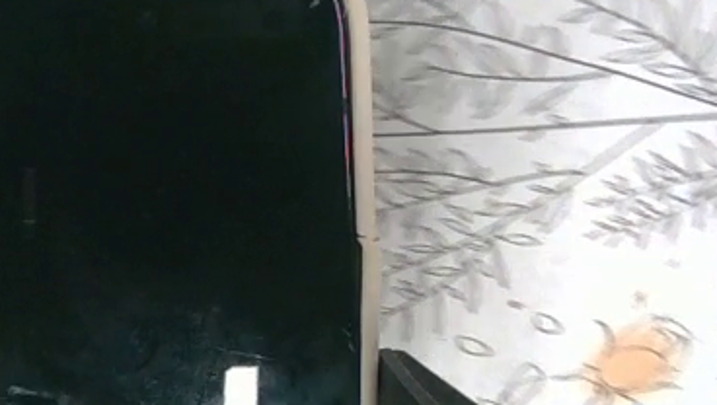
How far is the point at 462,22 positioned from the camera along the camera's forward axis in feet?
0.53

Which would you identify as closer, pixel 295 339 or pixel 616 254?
pixel 295 339

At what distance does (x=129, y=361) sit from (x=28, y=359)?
1.7cm

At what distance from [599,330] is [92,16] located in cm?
12.3

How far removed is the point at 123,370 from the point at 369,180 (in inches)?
1.98

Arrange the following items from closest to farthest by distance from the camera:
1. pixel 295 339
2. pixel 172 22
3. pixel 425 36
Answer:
pixel 172 22, pixel 295 339, pixel 425 36

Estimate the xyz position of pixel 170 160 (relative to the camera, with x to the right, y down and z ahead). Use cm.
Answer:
(-2.8, -0.6, 12.1)

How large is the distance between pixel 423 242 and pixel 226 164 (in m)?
0.06

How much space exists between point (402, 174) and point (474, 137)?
0.59 inches

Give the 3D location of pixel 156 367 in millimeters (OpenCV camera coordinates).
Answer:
(-33, 27, 133)

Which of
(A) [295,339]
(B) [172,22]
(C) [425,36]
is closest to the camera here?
(B) [172,22]

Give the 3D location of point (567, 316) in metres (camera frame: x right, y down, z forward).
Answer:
(0.041, 0.024, 0.182)

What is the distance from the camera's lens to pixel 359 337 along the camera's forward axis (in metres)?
0.14

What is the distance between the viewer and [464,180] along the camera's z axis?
0.17 metres

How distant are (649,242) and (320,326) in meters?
0.08

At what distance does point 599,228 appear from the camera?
0.18 m

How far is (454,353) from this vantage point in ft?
0.59

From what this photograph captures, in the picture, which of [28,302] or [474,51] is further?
[474,51]

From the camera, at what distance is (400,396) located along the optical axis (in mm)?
130

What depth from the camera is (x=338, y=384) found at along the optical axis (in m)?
0.14

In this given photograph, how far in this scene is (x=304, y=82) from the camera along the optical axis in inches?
4.76

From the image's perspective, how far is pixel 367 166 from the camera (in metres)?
0.13

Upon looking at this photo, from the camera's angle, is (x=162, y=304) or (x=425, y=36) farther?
(x=425, y=36)
